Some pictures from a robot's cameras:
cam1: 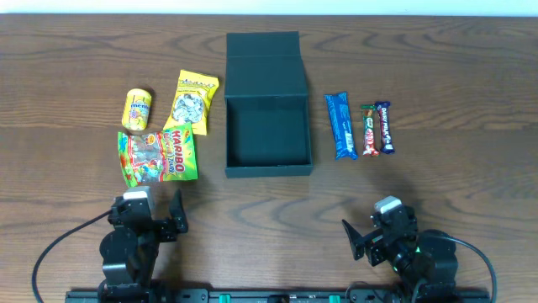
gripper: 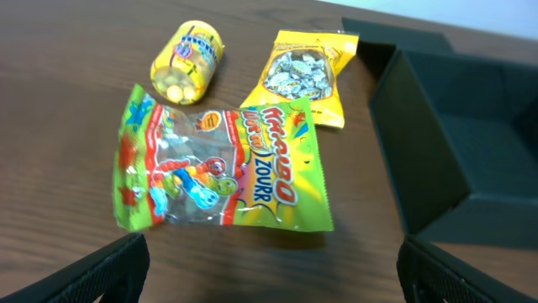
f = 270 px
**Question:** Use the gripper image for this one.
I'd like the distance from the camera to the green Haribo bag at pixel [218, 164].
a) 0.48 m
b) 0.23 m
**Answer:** b

